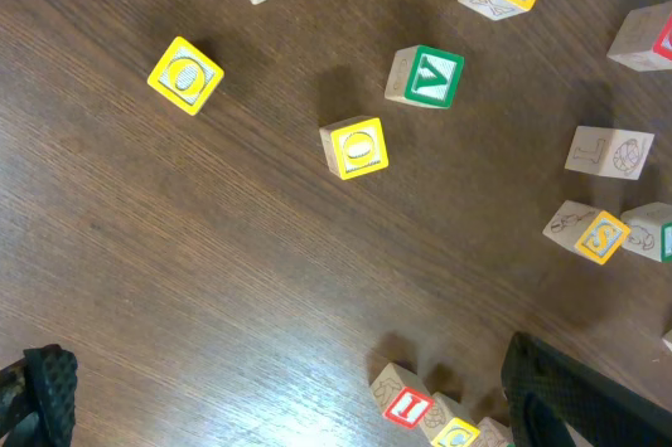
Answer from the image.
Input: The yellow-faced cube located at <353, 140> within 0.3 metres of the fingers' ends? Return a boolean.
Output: True
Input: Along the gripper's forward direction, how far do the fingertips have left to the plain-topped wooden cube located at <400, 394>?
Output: About 14.1 centimetres.
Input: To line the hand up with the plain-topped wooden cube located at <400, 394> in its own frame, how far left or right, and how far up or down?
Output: Right: 9.0 centimetres; down: 17.3 centimetres.
